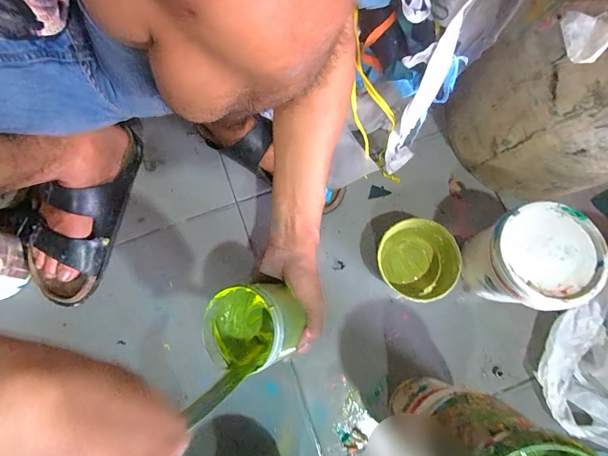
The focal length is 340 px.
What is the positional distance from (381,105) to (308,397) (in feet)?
1.346

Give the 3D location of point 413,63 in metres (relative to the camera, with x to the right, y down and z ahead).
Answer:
(0.114, -0.171, 0.357)

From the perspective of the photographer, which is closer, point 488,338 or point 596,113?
point 596,113

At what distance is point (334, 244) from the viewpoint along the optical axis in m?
0.536

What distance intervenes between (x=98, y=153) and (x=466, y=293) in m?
0.574

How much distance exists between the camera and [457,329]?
20.27 inches

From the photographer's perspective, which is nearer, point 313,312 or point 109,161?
point 313,312

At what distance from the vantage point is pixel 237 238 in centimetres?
54.0

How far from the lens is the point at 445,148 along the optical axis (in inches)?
22.44

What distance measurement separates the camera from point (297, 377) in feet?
1.655

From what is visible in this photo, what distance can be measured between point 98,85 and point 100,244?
237mm

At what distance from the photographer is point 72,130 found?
1.207ft

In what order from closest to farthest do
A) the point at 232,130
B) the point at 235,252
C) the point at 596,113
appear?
the point at 596,113, the point at 232,130, the point at 235,252

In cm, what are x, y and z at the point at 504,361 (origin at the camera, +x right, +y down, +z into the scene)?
(29.2, 19.5, 49.9)

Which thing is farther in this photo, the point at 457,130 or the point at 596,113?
the point at 457,130

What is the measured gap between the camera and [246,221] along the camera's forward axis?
0.546m

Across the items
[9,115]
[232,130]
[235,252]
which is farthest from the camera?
[235,252]

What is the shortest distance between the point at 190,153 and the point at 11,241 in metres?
0.281

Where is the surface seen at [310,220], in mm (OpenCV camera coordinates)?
(7, -9, 395)

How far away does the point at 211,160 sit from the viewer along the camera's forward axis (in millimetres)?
564

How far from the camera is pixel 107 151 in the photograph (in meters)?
0.487

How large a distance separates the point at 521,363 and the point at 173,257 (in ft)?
1.781

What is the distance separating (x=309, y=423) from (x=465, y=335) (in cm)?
26.3
